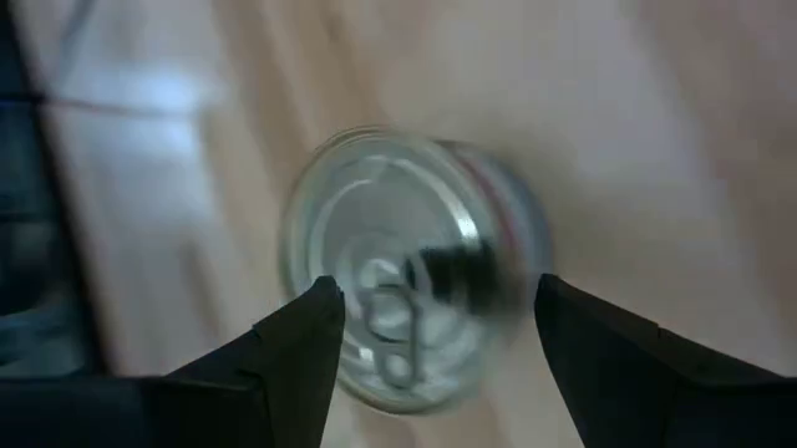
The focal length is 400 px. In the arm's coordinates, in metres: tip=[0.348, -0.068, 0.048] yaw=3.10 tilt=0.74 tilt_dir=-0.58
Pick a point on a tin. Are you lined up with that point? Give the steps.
Tin: pixel (411, 316)
Going straight down, the gripper lands at: (445, 296)
Offset right in the picture ≈ -0.010 m
Offset up in the picture ≈ -0.006 m
Picture right, in the arm's axes = (cos(yaw), sin(yaw)) = (cos(3.10), sin(3.10)) = (-0.999, 0.042)
Picture up, in the arm's axes = (-sin(yaw), cos(yaw)) = (-0.042, -0.999)
Move = offset right × picture right + offset up × picture up = -0.010 × (-0.999, 0.042) + (-0.006) × (-0.042, -0.999) = (0.010, 0.006) m
New position = tip + move = (0.348, -0.068) + (0.010, 0.006) = (0.358, -0.062) m
Distance to move = √(0.010² + 0.006²) = 0.012 m
Lined up (within 0.02 m)? 0.012 < 0.02, so yes
